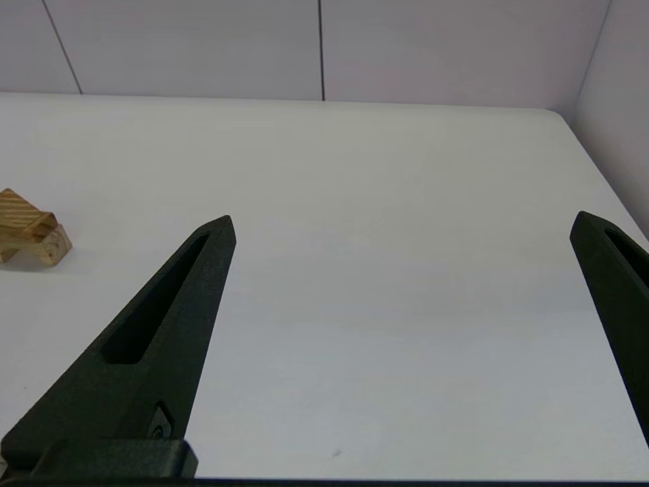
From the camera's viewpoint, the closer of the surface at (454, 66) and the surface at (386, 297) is the surface at (386, 297).
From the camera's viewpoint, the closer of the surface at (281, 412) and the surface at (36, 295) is the surface at (281, 412).
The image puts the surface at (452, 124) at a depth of 590 mm.
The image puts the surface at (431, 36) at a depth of 587 mm.
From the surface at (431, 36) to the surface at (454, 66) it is 53 mm.
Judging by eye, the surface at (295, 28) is 607 mm from the camera.
